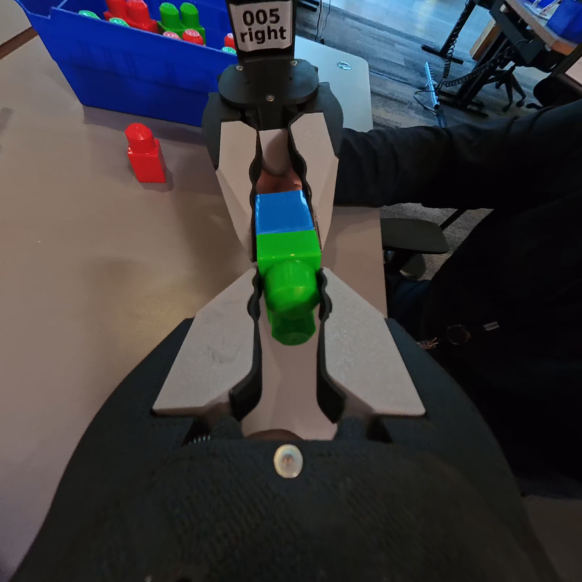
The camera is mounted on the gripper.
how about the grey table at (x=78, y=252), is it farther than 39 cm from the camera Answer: No
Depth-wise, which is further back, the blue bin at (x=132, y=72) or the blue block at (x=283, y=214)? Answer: blue bin
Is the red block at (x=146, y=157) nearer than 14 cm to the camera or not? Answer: No
